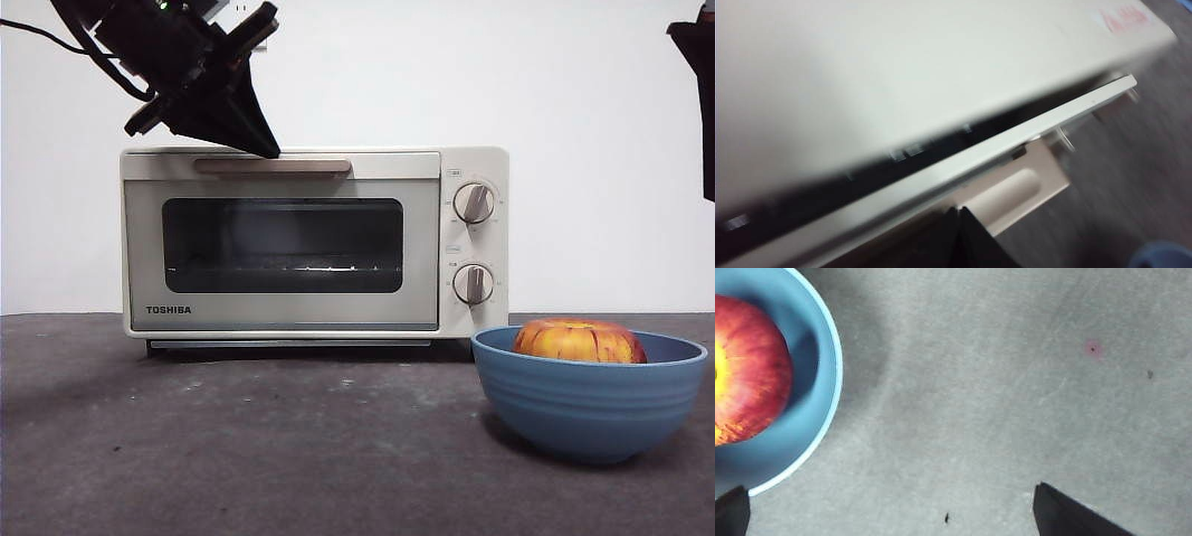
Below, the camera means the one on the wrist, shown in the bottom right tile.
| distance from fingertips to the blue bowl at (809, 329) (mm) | 133 |
